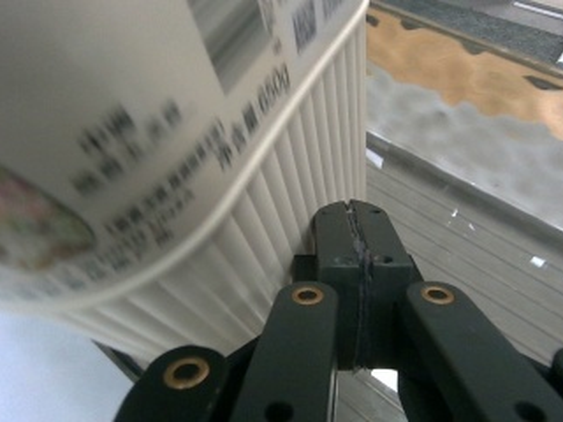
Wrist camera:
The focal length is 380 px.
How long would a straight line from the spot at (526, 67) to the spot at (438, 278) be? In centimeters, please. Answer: 9.1 cm
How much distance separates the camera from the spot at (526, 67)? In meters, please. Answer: 0.128 m
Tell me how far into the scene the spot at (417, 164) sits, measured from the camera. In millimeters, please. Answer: 198 mm
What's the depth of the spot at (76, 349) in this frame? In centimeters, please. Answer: 17.5 cm
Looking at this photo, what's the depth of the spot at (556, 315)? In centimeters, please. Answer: 15.1 cm
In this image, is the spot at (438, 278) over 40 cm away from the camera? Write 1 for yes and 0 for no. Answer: 0
